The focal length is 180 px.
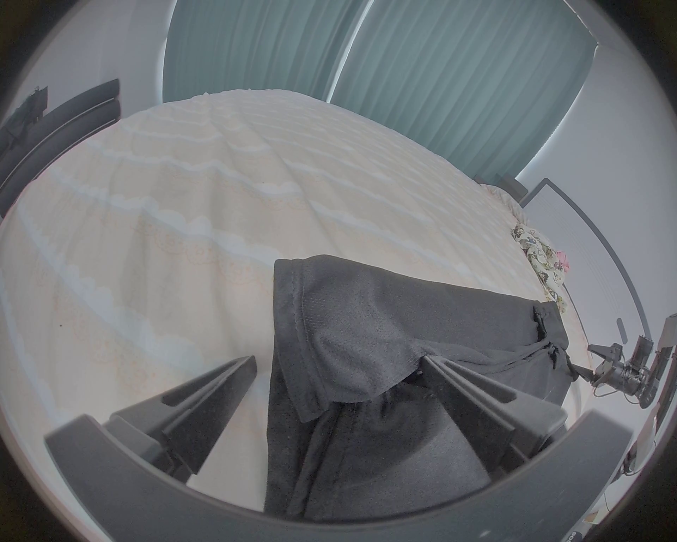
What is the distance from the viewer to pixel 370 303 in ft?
0.355

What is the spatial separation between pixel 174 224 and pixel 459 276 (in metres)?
0.284

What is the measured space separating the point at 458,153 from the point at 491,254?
1499mm

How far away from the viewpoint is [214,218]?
12.0 centimetres

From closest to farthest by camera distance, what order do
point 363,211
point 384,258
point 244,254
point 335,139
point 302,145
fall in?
1. point 244,254
2. point 384,258
3. point 363,211
4. point 302,145
5. point 335,139

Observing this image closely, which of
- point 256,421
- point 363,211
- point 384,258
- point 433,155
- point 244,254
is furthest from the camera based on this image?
point 433,155

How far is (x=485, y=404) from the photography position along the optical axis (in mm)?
44

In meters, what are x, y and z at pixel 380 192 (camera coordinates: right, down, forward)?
(0.059, -0.111, 0.240)

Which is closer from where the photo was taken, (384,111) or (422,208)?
(422,208)

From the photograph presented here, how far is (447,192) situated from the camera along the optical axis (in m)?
0.412

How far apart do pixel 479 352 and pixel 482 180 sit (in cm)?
184.3

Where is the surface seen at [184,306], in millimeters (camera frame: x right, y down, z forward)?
(-84, 19, 81)

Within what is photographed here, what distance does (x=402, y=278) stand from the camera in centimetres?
13.2

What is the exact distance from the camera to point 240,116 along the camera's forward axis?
266 mm

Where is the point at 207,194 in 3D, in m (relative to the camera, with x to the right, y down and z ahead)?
(-0.113, -0.066, 0.129)

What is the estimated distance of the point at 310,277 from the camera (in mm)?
105

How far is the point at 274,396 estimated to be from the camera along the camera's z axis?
0.077 metres

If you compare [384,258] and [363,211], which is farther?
[363,211]

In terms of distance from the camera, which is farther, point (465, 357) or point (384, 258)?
point (384, 258)

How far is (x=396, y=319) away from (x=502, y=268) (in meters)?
0.334

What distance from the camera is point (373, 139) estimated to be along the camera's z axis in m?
0.470

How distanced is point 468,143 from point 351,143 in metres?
1.494

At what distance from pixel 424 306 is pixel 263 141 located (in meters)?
0.277
